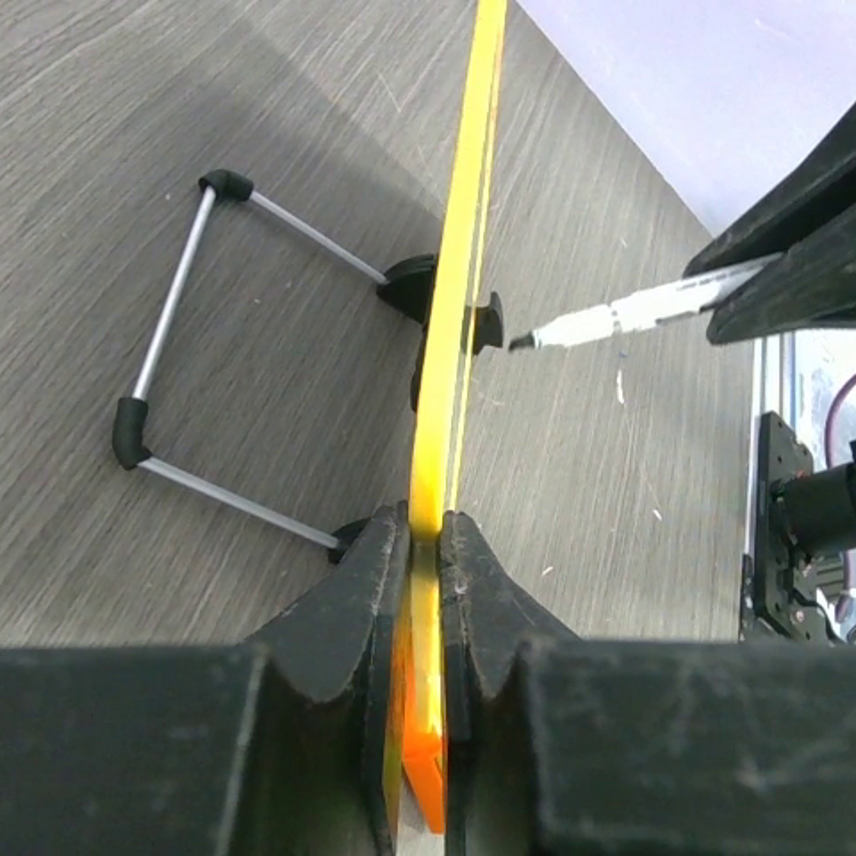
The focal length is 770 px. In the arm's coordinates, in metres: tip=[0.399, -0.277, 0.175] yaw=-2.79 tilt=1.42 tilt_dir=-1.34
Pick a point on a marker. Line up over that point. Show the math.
Marker: pixel (682, 298)
Where the gripper would land: (138, 667)
Error right in the picture ≈ 0.068 m
Error up in the picture ≈ 0.073 m
Picture right, in the arm's axes = (cos(yaw), sin(yaw)) = (cos(-2.79), sin(-2.79)) = (-0.939, -0.344)
Picture up, in the arm's axes = (-sin(yaw), cos(yaw)) = (0.344, -0.939)
Move = error right × picture right + error up × picture up = 0.068 × (-0.939, -0.344) + 0.073 × (0.344, -0.939) = (-0.039, -0.092) m
New position = tip + move = (0.399, -0.277) + (-0.039, -0.092) = (0.360, -0.369) m
Distance to move = √((-0.039)² + (-0.092)²) = 0.100 m
Lined up before moving (within 0.02 m)? 0.100 ≥ 0.02, so no
